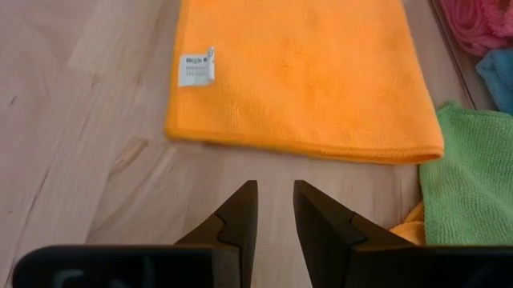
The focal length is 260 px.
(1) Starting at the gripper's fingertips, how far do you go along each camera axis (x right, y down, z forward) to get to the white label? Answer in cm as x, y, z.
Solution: (-4.8, -7.1, 6.1)
